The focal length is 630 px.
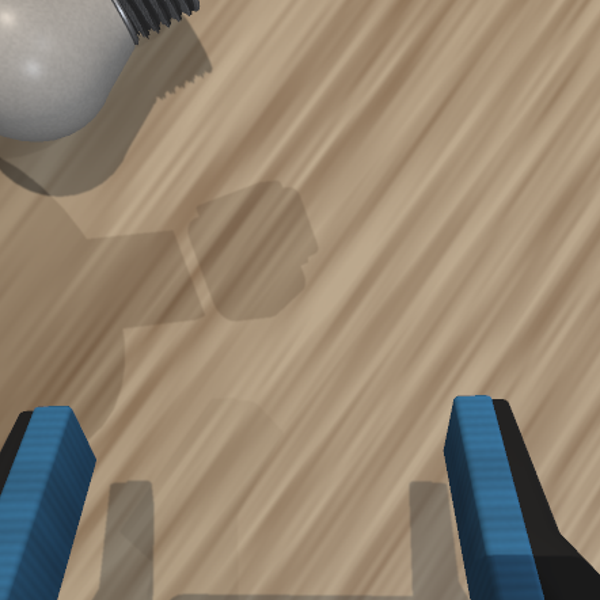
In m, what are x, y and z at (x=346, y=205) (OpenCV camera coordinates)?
(0.012, -0.024, 0.160)

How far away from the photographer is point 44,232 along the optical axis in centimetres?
15.4

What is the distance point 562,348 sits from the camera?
6.42 inches

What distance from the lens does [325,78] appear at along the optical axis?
6.32 inches

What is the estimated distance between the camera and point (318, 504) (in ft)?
0.51

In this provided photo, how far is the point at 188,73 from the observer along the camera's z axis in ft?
0.52

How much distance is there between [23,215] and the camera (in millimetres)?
153

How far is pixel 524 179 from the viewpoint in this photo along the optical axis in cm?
16.4

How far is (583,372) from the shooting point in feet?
0.54

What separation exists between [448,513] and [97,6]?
0.14 m

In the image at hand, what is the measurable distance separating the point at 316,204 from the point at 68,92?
0.06 metres

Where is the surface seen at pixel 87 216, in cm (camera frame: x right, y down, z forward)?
(-5.1, -2.0, 15.4)

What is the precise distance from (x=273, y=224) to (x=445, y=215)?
0.147 ft

